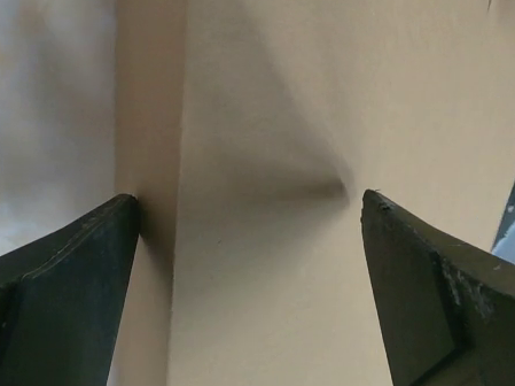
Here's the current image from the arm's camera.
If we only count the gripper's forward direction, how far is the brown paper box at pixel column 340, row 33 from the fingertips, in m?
0.030
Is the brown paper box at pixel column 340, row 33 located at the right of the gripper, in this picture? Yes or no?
Yes
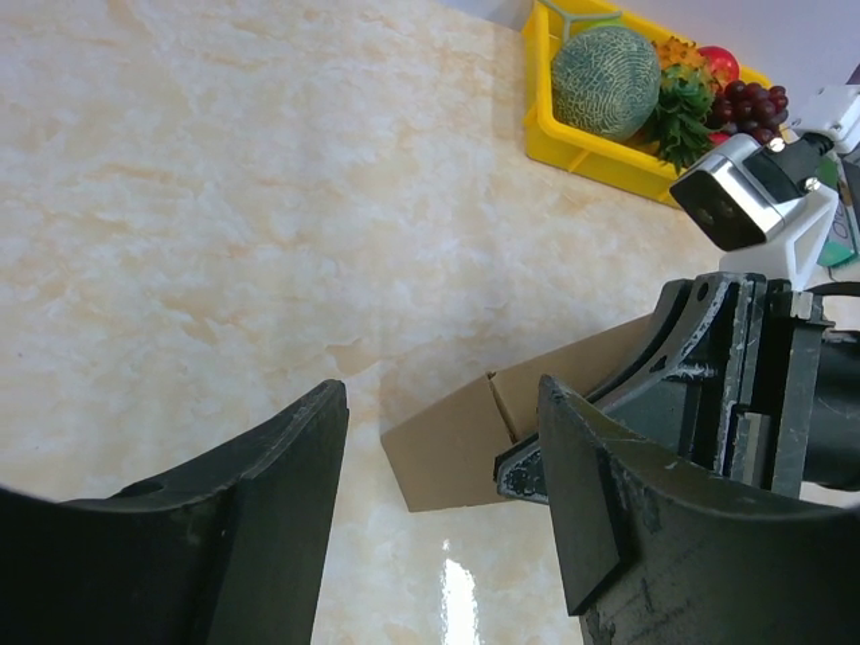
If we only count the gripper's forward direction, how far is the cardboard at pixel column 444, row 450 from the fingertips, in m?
0.060
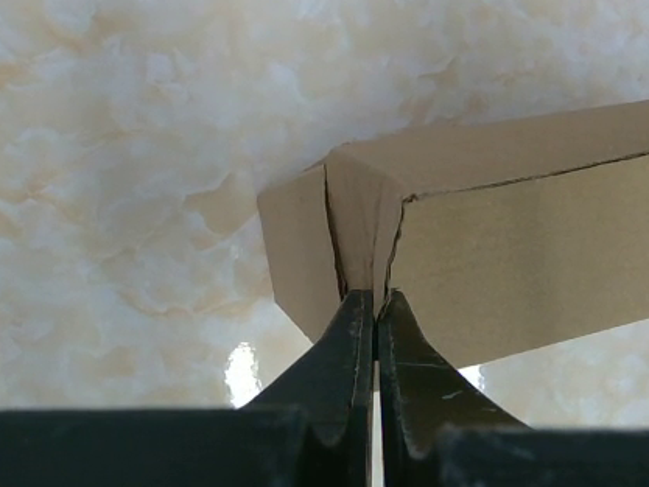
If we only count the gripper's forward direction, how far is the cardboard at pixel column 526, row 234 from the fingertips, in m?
0.028
